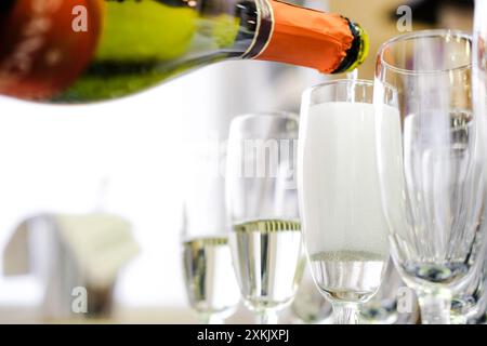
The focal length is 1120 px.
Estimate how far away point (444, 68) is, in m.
0.581
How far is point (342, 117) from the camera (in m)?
0.628
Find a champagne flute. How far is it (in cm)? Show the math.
Location: (341, 194)
Opposite edges: (337, 81), (350, 323)
Size in pixels = sqrt((350 - 337)^2 + (323 - 81)^2) = 242 px
Actual size: about 13.3 cm
Depth = focal length * actual size / size in pixels = 1120 * 13.3 / 242 = 61.6 cm
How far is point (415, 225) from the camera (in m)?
0.574
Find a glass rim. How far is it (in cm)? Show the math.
Location: (423, 36)
Opposite edges: (377, 54), (471, 43)
Size in pixels = sqrt((471 - 377)^2 + (54 - 43)^2) = 95 px
Actual size: about 5.1 cm
Depth = focal length * actual size / size in pixels = 1120 * 5.1 / 95 = 60.1 cm
